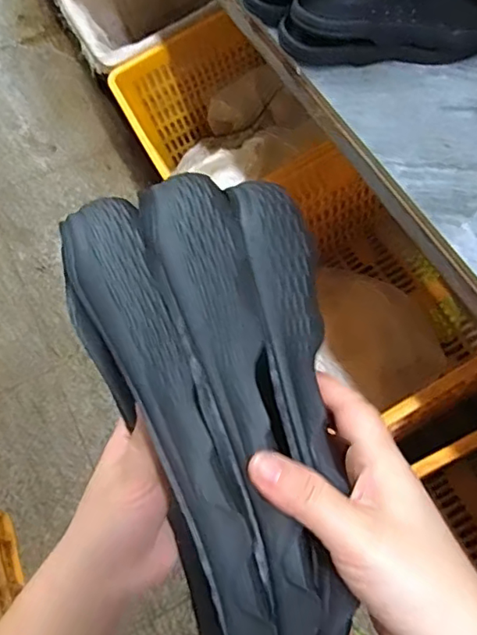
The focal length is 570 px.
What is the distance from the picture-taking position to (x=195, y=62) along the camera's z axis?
1.33 meters

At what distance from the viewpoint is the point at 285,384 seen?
0.968ft

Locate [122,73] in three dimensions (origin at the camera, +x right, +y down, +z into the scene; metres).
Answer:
(-0.259, -0.542, 1.226)

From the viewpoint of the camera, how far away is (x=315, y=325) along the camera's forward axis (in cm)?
30.6

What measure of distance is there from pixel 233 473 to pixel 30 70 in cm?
208.5

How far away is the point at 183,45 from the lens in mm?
1286

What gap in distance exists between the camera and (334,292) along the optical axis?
1358 millimetres

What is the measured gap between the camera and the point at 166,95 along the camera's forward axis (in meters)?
1.37

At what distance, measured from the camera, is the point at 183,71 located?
1.34 meters

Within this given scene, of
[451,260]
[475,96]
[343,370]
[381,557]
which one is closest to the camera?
[381,557]

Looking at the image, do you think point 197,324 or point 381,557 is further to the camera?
point 197,324

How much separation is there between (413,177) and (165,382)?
39.3 cm

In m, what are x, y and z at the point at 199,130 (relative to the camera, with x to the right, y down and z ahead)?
(-0.106, -0.506, 1.507)

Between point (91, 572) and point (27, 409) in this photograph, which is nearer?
point (91, 572)

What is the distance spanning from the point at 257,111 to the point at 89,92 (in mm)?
791

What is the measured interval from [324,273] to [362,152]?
0.79m

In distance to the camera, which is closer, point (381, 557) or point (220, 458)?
point (381, 557)

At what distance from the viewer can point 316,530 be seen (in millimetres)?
249

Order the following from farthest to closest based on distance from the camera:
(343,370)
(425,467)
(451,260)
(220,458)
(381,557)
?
(343,370)
(425,467)
(451,260)
(220,458)
(381,557)

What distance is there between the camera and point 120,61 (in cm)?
124.5

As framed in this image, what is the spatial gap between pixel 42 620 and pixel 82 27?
1.31m

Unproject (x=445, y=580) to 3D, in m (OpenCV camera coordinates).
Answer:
(0.083, 0.105, 0.240)
